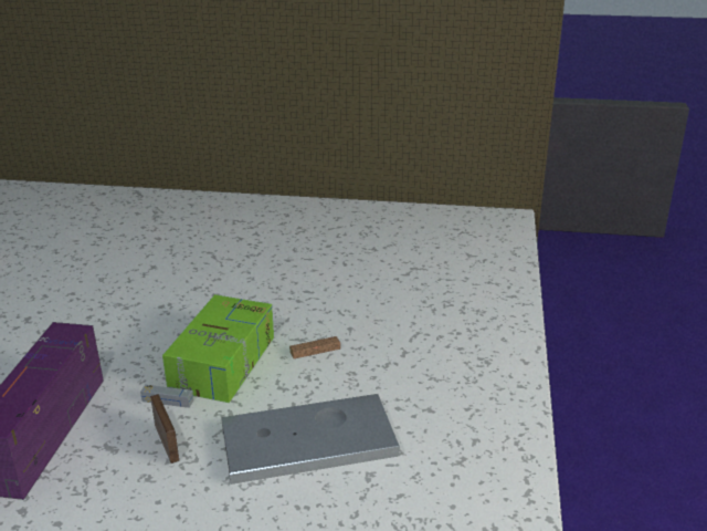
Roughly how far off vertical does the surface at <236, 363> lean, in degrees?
1
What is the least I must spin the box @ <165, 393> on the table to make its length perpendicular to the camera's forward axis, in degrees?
12
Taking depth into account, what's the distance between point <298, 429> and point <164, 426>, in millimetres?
126
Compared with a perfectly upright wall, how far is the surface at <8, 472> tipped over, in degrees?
0
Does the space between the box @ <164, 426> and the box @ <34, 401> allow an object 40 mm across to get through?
yes
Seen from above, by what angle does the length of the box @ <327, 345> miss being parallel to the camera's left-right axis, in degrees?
20
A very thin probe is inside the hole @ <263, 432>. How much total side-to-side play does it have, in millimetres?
13
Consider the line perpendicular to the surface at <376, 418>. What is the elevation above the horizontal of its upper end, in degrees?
90
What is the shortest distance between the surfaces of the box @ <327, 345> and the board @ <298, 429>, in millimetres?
94
